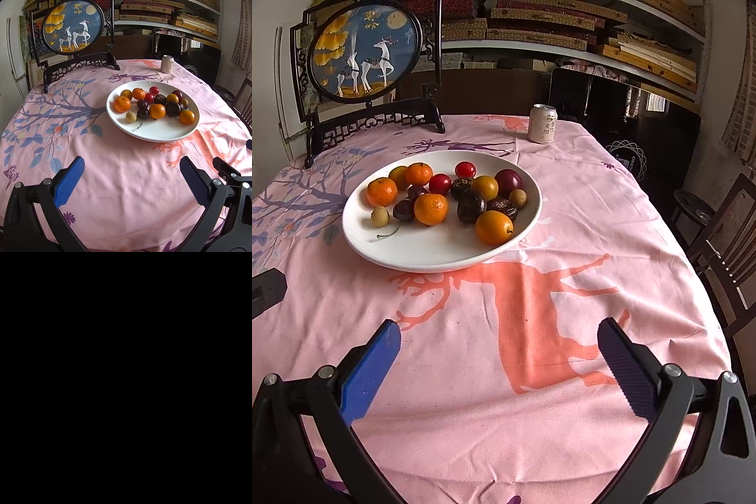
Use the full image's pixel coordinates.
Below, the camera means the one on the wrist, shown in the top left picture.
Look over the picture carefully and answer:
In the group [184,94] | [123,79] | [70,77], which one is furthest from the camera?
[70,77]

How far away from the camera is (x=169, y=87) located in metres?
0.37

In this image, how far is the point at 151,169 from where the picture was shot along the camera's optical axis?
0.700 feet

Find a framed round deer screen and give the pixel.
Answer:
[73,25]

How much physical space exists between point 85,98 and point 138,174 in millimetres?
293

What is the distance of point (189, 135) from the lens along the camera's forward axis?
0.23 meters

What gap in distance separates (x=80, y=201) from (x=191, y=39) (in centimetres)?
163.5

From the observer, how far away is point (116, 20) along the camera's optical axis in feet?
2.83

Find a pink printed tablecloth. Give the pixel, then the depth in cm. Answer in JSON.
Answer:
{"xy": [112, 184], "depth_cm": 19.2}

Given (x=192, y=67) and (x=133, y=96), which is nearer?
(x=133, y=96)

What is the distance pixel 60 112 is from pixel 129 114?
216mm

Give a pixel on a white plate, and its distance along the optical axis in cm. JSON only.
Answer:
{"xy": [151, 133], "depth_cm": 26.3}

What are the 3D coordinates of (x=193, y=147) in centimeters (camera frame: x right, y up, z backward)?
(15.5, -5.1, -24.2)

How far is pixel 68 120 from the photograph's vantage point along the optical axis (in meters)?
0.30

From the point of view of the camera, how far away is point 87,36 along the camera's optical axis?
1.389ft

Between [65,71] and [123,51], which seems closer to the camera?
[65,71]

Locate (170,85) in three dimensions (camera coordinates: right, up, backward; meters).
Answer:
(0.152, 0.137, -0.371)

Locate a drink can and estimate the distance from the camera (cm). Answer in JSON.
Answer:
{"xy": [167, 64], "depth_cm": 50.4}

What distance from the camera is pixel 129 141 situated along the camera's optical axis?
25.8 cm

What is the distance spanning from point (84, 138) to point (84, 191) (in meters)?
0.12

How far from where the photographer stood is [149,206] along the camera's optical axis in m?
0.16
